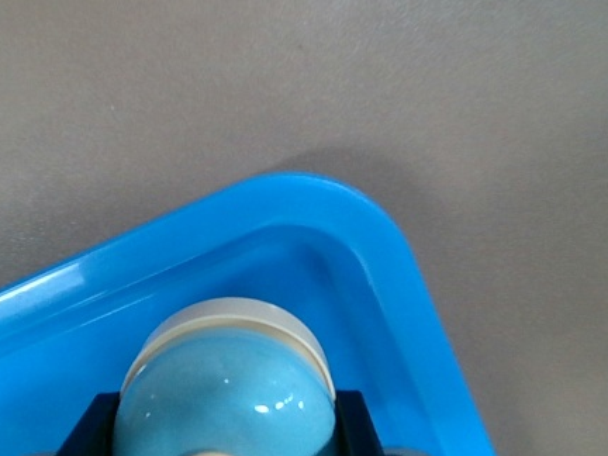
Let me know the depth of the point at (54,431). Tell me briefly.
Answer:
That's 19.0 cm.
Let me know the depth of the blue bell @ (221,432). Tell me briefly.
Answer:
That's 11.6 cm.
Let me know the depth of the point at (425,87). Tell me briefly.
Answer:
That's 17.5 cm.
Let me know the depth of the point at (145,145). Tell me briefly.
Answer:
That's 17.6 cm.
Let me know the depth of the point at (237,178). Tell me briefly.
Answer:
That's 17.9 cm.
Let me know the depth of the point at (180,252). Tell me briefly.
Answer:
That's 15.2 cm.
